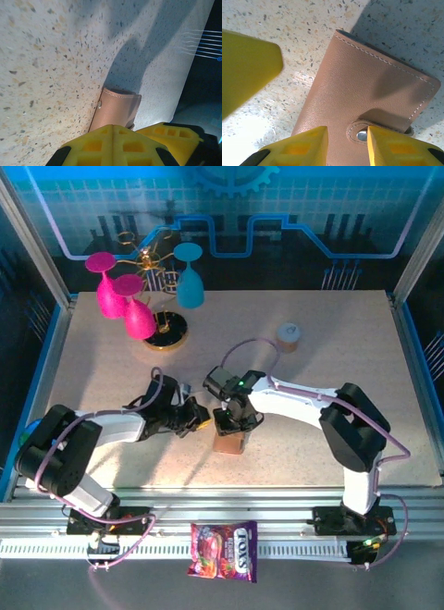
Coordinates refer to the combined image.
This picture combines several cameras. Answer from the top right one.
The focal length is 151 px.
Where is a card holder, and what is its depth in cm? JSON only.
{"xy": [367, 88], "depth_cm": 9.2}
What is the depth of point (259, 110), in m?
0.142
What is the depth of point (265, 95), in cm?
13.5
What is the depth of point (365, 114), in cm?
9.9
